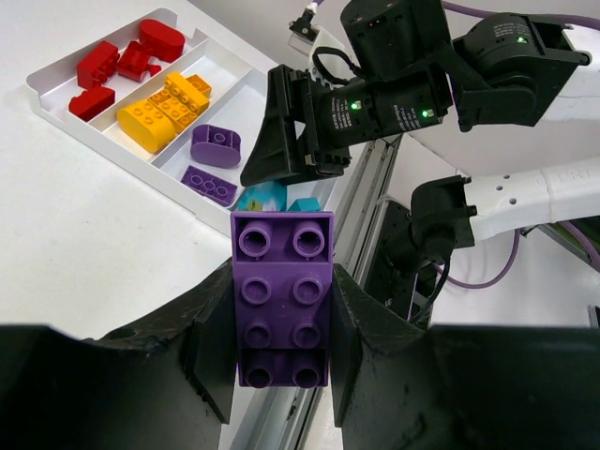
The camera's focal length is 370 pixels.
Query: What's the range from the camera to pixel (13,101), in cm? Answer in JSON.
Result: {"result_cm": 41.2}
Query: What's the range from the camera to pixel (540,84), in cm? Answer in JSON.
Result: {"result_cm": 26.8}
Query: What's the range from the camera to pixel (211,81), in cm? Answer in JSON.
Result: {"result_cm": 56.2}
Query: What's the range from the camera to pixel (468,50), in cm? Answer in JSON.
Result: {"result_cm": 28.9}
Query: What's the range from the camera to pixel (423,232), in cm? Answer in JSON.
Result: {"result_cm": 44.2}
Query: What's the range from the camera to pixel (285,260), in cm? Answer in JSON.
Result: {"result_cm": 12.0}
